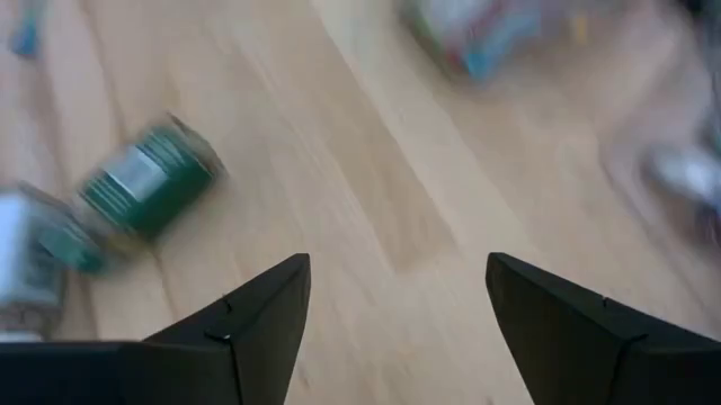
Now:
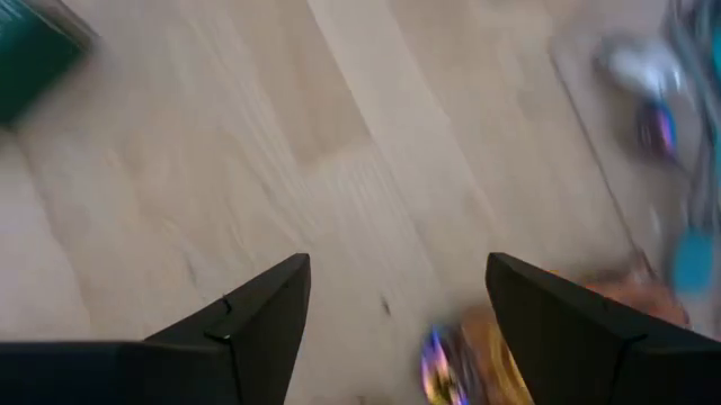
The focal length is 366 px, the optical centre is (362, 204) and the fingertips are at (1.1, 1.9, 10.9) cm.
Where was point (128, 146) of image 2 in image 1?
[246, 257]
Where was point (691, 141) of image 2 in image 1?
out of view
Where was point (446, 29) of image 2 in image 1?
[509, 148]
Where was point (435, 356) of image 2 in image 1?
out of view
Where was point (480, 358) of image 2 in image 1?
out of view
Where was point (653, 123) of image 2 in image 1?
[716, 224]
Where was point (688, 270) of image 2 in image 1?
out of view
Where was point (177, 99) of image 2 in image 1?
[288, 216]
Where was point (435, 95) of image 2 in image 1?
[507, 202]
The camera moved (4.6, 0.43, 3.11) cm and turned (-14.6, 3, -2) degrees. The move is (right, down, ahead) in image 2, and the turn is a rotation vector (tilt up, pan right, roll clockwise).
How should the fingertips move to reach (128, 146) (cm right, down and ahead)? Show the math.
Match in image 1: (246, 257)
Lens distortion: small
Corrected for the turn = (246, 257) rotated by (14.6, -3, 2) degrees = (225, 159)
Disparity in x = 225 − 128 = 97 px
Pixels from centre = 225 − 362 = -137 px
Depth = (focal length × move right − pixels from centre × move ahead) / disparity = (366 × 4.6 − (-137) × 3.11) / 97 = (1683.6 − (-426.07)) / 97 = 2109.67 / 97 = 21.7 cm
Right of the camera ≈ -14.0 cm
Down from the camera ≈ -3.5 cm
From the fingertips = (right, down, depth) − fingertips = (-14.0, -3.5, 21.7) − (1.1, 1.9, 10.9) = (-15.1, -5.4, 10.8) cm
Between the fingers? no
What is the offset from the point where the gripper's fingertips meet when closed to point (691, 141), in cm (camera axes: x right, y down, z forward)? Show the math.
Match in image 1: out of view, so can't triangulate
Depth by eye ≈ 21.0 cm
Right of the camera ≈ 19.2 cm
Down from the camera ≈ -3.7 cm
From the fingertips = (right, down, depth) − fingertips = (19.2, -3.7, 21.0) − (1.1, 1.9, 10.9) = (18.1, -5.6, 10.1) cm
Between the fingers? no
